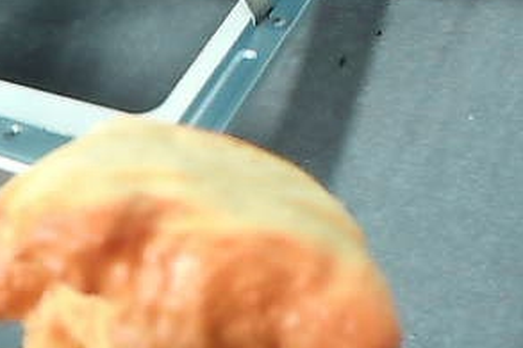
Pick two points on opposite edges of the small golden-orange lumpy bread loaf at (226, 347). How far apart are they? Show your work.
Real size ≈ 3.8 cm
Edges: (22, 347), (400, 347)
Size in pixels = 400 - 22 = 378 px
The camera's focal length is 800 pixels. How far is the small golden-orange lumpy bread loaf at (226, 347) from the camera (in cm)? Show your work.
Distance from the camera = focal length · real size / size in pixels = 800 · 3.8 / 378 = 8.0 cm
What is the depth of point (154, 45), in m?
0.427
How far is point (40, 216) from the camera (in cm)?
8.1
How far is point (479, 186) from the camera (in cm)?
33.2
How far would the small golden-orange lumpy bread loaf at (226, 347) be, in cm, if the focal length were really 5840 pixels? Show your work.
Distance from the camera = focal length · real size / size in pixels = 5840 · 3.8 / 378 = 58.7 cm
